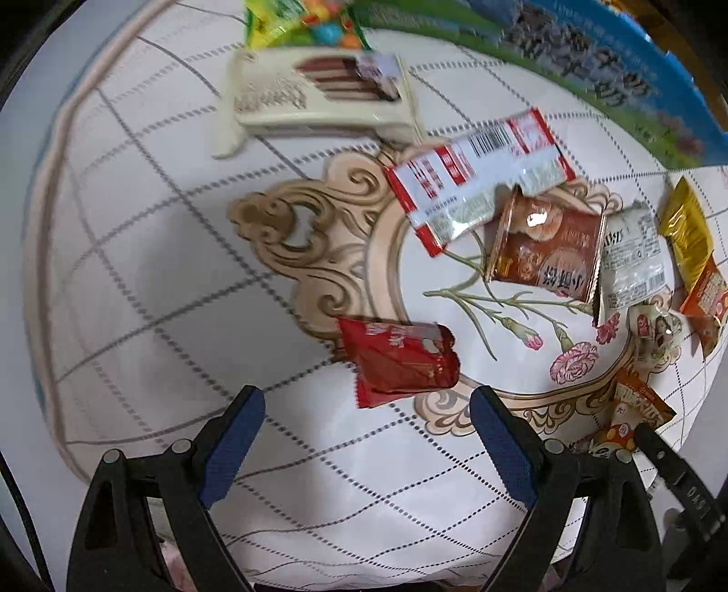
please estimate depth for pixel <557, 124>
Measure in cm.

13.0 cm

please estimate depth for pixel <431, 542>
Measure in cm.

18.1 cm

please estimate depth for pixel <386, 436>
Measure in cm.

17.2 cm

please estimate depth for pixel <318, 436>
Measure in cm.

16.6 cm

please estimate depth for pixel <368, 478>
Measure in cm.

17.5 cm

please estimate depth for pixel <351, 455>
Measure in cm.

17.1 cm

